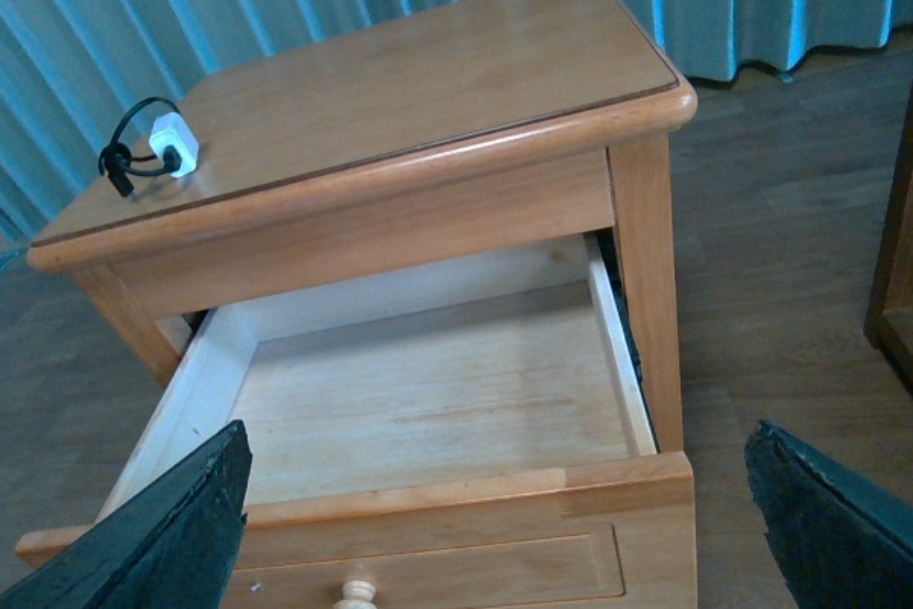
Q1. Shifting the charger seen at (164, 146) which way, right or left in the camera view, would widen the horizontal gap between it and the nightstand seen at (407, 81)? Format: JSON
A1. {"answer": "left"}

Q2. Wiping the photo from its left edge toward its right edge, which gets reached sooner, the charger seen at (164, 146) or the nightstand seen at (407, 81)? Format: JSON
A2. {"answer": "the charger"}

